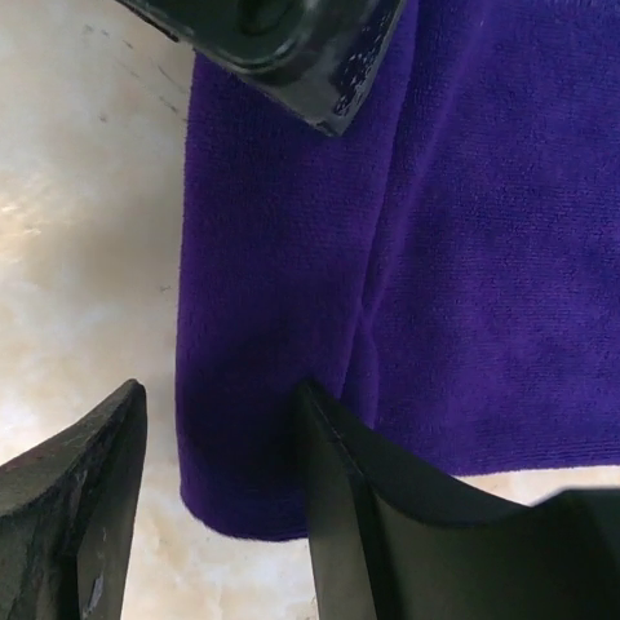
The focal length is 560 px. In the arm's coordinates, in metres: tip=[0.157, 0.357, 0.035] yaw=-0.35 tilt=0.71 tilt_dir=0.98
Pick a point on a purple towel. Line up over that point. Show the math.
Purple towel: pixel (497, 261)
Going straight down, the gripper lands at: (223, 390)
Offset right in the picture: about 0.081 m
Offset up in the picture: about 0.033 m
Picture right, in the arm's axes = (cos(yaw), sin(yaw)) = (cos(-0.35), sin(-0.35)) = (0.939, -0.343)
Picture up, in the arm's axes = (-sin(yaw), cos(yaw)) = (0.343, 0.939)
Move = offset right * picture right + offset up * picture up = 0.081 * (0.939, -0.343) + 0.033 * (0.343, 0.939) = (0.087, 0.003) m
New position = tip + move = (0.157, 0.357) + (0.087, 0.003) = (0.244, 0.360) m
Length of the move = sqrt(0.087^2 + 0.003^2) = 0.087 m
Lined up before moving (within 0.02 m)? 0.087 >= 0.02, so no
